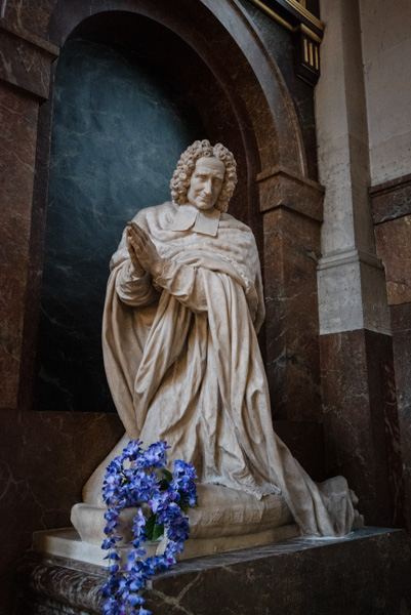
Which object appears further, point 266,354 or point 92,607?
point 266,354

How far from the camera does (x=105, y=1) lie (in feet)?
14.9

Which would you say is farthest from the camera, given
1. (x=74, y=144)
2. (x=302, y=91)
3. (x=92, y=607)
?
(x=302, y=91)

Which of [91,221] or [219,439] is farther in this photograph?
[91,221]

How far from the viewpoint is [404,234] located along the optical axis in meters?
5.00

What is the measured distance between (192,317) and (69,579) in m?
1.51

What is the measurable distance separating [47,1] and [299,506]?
135 inches

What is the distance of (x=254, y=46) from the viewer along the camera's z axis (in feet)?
17.0

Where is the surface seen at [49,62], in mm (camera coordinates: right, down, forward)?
(-971, -1530, 3697)

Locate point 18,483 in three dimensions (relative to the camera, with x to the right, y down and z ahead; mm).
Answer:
(-907, 855, 2885)

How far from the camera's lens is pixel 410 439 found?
4.66m

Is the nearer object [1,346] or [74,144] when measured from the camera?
[1,346]

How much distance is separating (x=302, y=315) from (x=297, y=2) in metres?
2.98

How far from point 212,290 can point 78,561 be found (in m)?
1.47

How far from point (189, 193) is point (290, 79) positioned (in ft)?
8.24

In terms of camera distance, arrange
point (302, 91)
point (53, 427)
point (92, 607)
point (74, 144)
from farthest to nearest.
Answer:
1. point (302, 91)
2. point (74, 144)
3. point (53, 427)
4. point (92, 607)

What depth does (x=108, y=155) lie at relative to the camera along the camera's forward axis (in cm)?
483

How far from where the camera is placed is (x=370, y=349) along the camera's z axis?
4.70 metres

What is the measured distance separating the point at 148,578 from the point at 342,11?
17.6 ft

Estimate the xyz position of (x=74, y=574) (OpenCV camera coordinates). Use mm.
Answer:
(-537, 1093, 2428)

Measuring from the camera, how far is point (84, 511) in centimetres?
259

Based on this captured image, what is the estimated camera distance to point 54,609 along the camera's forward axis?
8.18ft

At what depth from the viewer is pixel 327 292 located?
16.5ft
